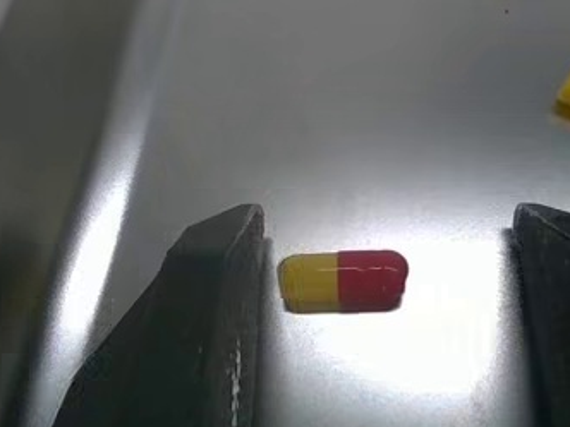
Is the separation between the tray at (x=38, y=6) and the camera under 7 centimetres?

no

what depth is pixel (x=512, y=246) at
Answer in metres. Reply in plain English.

The distance between the lens and pixel (x=512, y=246) is 0.103 metres.

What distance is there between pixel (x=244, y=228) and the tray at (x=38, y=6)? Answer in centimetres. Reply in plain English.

The 3D distance between pixel (x=244, y=228) and the tray at (x=38, y=6) comes to 5.0 centimetres.

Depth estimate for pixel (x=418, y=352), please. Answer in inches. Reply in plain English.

The z-distance from the camera to pixel (x=418, y=352) is 3.9 inches.

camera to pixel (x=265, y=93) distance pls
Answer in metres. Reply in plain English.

The depth of pixel (x=265, y=93) is 0.121 metres.

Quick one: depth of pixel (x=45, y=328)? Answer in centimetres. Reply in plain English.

From where the picture was taken, pixel (x=45, y=328) is about 10.4 centimetres away.

